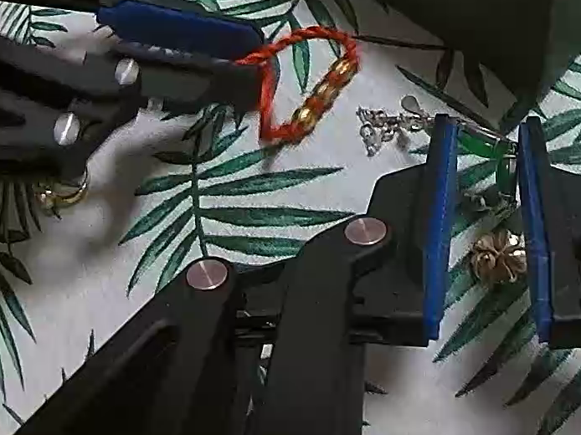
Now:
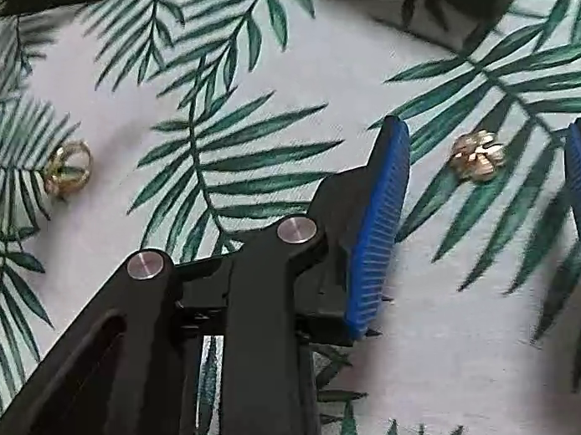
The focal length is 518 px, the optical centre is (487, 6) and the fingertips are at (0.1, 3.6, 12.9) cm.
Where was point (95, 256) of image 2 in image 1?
[84, 278]
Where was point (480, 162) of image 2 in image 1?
[499, 267]
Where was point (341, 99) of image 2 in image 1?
[358, 164]
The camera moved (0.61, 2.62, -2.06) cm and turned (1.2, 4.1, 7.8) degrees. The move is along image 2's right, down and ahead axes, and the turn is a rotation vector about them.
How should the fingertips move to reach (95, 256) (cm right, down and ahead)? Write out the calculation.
In image 1: (84, 278)
Lens distortion: too large to triangulate
Depth by eye ≈ 12.3 cm
Right of the camera ≈ -13.5 cm
Down from the camera ≈ 8.6 cm
Offset = (right, down, depth) - fingertips = (-13.5, 8.6, 12.3) - (0.1, 3.6, 12.9) = (-13.6, 5.0, -0.6) cm
Between the fingers? no
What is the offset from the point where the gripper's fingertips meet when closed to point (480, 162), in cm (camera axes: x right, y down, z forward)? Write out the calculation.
In image 1: (499, 267)
Lens distortion: too large to triangulate
Depth by eye ≈ 14.4 cm
Right of the camera ≈ -0.2 cm
Down from the camera ≈ 4.5 cm
Offset = (right, down, depth) - fingertips = (-0.2, 4.5, 14.4) - (0.1, 3.6, 12.9) = (-0.3, 0.9, 1.5) cm
Between the fingers? maybe
